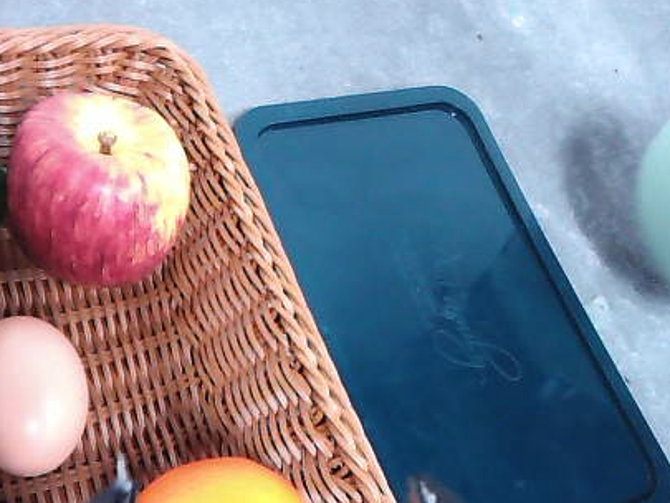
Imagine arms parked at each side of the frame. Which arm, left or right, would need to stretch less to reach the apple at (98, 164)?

left

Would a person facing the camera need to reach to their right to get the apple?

yes

